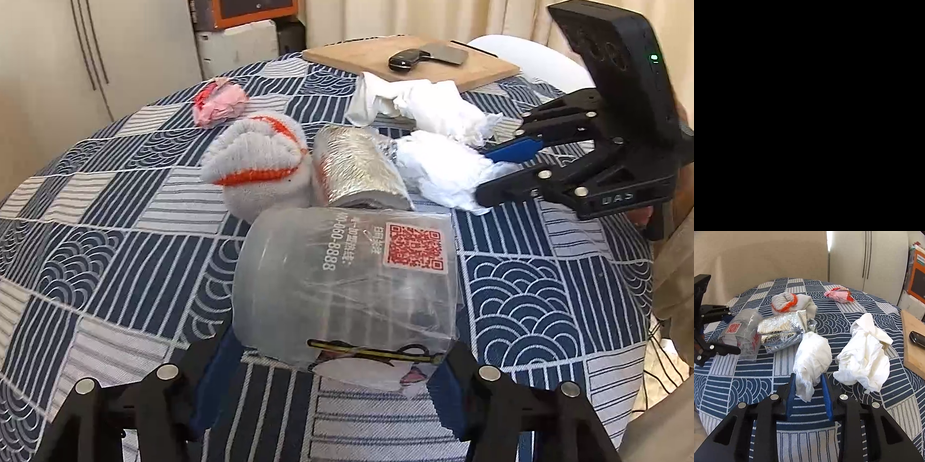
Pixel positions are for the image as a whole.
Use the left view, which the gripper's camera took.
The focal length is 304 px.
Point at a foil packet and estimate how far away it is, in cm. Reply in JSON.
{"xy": [357, 173], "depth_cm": 13.9}
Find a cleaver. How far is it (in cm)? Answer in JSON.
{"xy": [427, 57], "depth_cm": 38.6}
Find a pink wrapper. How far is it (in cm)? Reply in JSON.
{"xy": [220, 101], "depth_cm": 26.2}
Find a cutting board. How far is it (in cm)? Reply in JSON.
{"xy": [476, 64], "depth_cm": 41.3}
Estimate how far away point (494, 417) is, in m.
0.057
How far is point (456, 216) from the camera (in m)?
0.191
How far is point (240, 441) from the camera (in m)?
0.105
